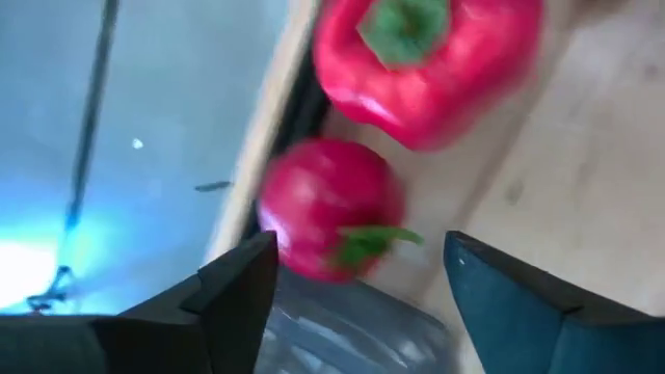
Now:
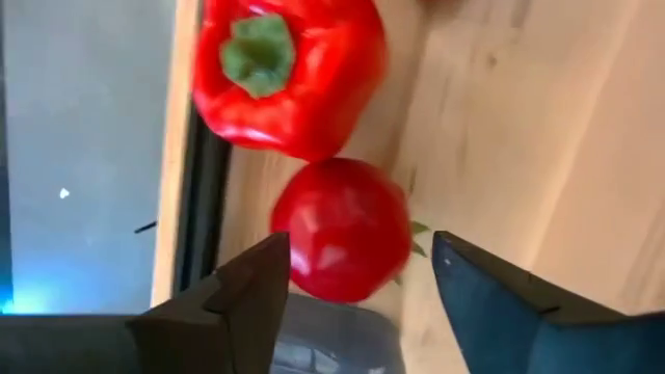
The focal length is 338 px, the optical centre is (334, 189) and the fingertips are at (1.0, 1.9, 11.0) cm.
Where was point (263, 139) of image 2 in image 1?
[377, 112]
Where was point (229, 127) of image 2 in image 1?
[344, 88]
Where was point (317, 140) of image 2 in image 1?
[436, 126]
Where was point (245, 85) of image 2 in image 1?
[376, 48]
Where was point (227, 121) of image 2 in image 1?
[343, 81]
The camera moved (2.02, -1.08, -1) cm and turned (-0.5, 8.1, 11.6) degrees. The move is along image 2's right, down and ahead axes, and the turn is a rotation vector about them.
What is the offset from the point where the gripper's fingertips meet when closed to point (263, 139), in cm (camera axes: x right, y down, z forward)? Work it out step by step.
Match in image 1: (377, 112)
Lens distortion: small
Corrected for the turn = (377, 112) rotated by (0.5, -8.1, -11.6) degrees = (313, 107)
Shift in x = 313 − 263 = 50 px
Pixels from centre = 313 − 334 = -21 px
Depth = (focal length × move right − pixels from centre × move ahead) ÷ shift = (338 × 2.02 − (-21) × (-1)) ÷ 50 = (682.76 − 21) ÷ 50 = 661.76 ÷ 50 = 13.2 cm
Right of the camera = (x − centre x) × depth ÷ focal length = (263 − 334) × 13.2 ÷ 338 = -2.8 cm
Down from the camera = (y − centre y) × depth ÷ focal length = (139 − 189) × 13.2 ÷ 338 = -2.0 cm
From the fingertips = (right, down, depth) − fingertips = (-2.8, -2.0, 13.2) − (1.0, 1.9, 11.0) = (-3.8, -3.9, 2.2) cm
Between the fingers? no
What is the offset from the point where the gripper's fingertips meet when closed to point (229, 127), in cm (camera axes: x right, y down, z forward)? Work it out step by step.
Match in image 1: (344, 88)
Lens distortion: small
Corrected for the turn = (344, 88) rotated by (0.5, -8.1, -11.6) degrees = (275, 89)
Shift in x = 275 − 229 = 46 px
Pixels from centre = 275 − 334 = -59 px
Depth = (focal length × move right − pixels from centre × move ahead) ÷ shift = (338 × 2.02 − (-59) × (-1)) ÷ 46 = (682.76 − 59) ÷ 46 = 623.76 ÷ 46 = 13.6 cm
Right of the camera = (x − centre x) × depth ÷ focal length = (229 − 334) × 13.6 ÷ 338 = -4.2 cm
Down from the camera = (y − centre y) × depth ÷ focal length = (127 − 189) × 13.6 ÷ 338 = -2.5 cm
From the fingertips = (right, down, depth) − fingertips = (-4.2, -2.5, 13.6) − (1.0, 1.9, 11.0) = (-5.2, -4.4, 2.6) cm
Between the fingers? no
